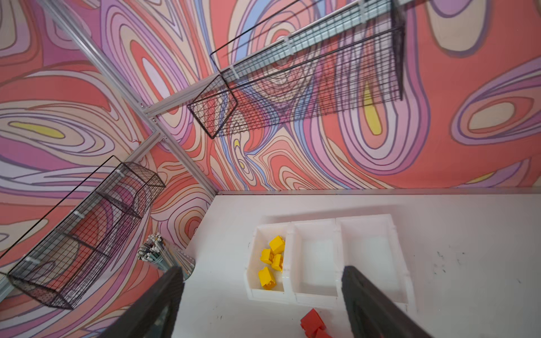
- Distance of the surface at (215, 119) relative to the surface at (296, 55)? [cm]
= 34.1
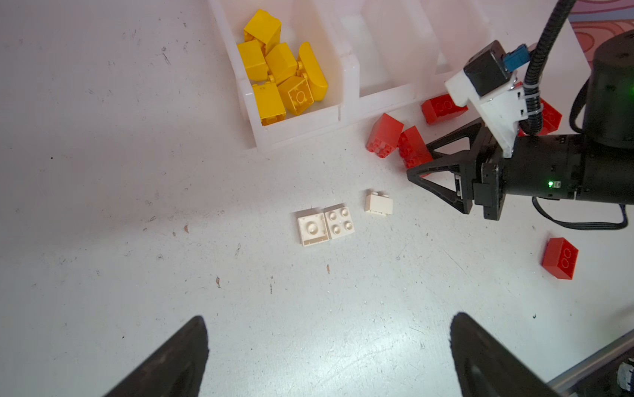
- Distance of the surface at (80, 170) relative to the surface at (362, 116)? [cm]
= 31.7
